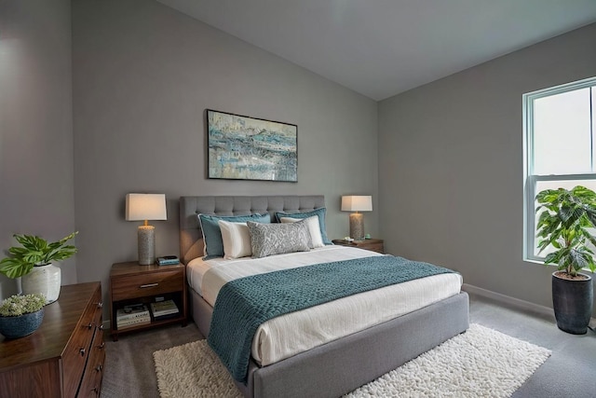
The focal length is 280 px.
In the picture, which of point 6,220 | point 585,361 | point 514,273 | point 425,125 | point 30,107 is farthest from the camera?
point 425,125

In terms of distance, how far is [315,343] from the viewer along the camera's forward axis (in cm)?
162

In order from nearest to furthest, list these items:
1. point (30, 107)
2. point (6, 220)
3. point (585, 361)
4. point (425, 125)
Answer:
1. point (6, 220)
2. point (30, 107)
3. point (585, 361)
4. point (425, 125)

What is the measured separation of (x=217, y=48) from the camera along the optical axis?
3.38 m

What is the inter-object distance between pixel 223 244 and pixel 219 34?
98.4 inches

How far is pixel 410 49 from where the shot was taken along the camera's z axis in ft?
11.0

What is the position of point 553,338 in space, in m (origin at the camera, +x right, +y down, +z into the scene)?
(2.19, 1.20, 2.43)

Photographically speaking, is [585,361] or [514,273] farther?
[514,273]

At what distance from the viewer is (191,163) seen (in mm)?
3215

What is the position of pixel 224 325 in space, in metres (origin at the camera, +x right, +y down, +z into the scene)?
(-0.46, 0.80, 1.78)

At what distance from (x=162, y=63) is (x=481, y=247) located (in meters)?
4.28

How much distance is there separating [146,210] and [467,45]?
12.5 feet

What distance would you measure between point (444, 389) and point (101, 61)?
3.92m

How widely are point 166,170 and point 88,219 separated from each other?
33.3 inches

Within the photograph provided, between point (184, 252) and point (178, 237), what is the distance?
0.21m

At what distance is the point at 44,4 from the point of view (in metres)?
2.01

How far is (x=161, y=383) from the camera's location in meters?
1.88

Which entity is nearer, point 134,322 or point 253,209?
point 134,322

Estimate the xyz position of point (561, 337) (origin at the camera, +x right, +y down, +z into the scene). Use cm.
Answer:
(227, 120, 244)

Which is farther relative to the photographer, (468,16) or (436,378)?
(468,16)

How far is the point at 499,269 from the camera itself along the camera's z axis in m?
3.33

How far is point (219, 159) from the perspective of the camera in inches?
132

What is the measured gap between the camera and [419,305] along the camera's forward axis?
2111mm
